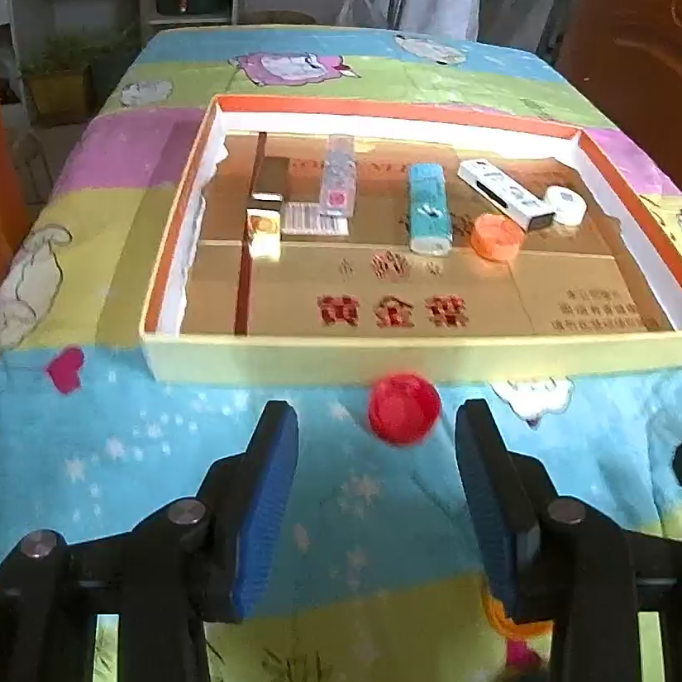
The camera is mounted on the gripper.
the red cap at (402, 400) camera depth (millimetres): 209
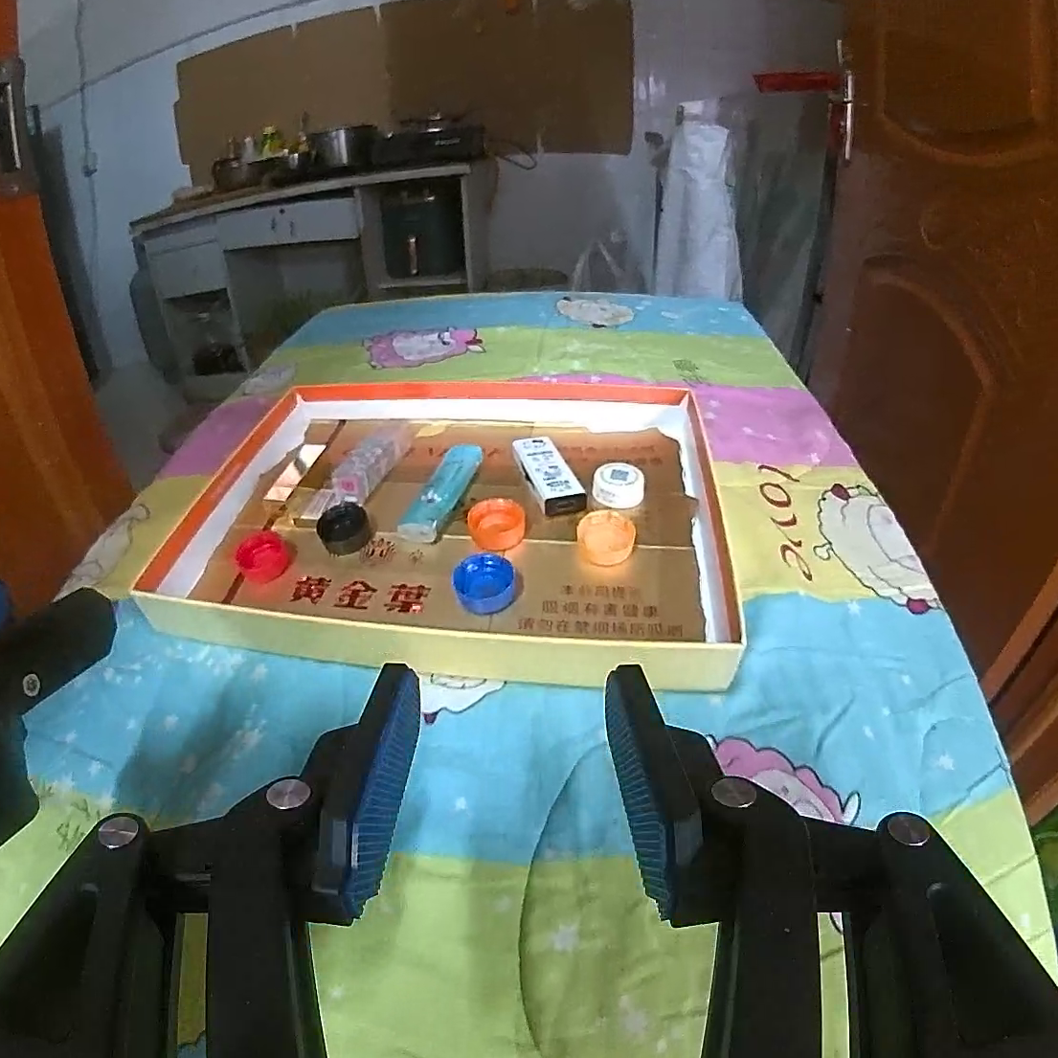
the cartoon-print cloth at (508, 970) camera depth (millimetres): 158
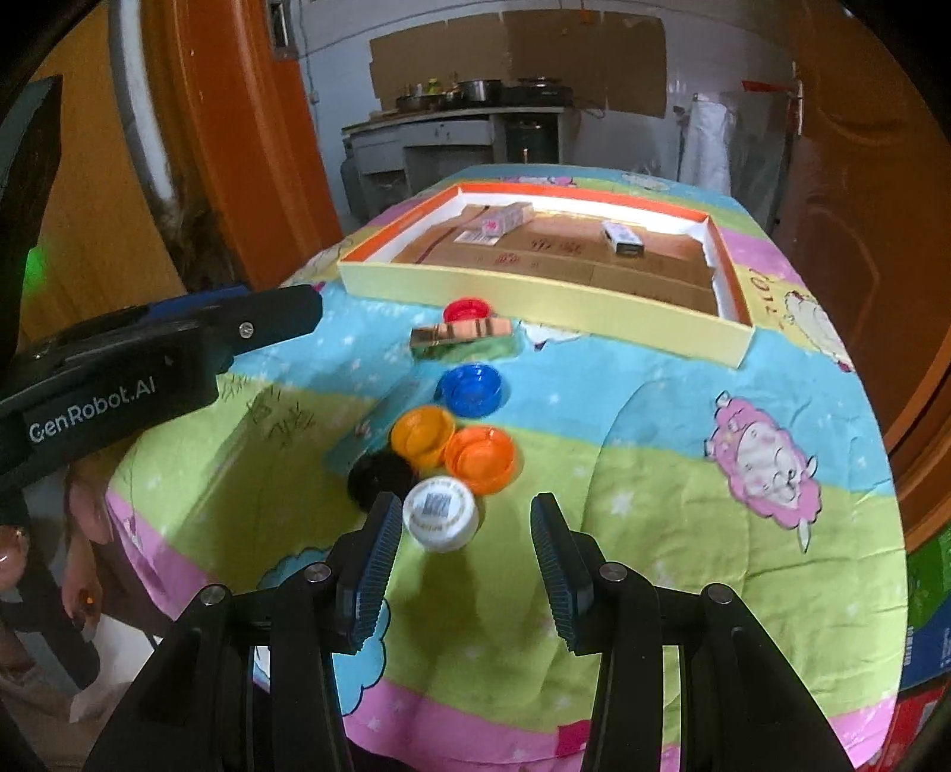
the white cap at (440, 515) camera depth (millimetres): 138
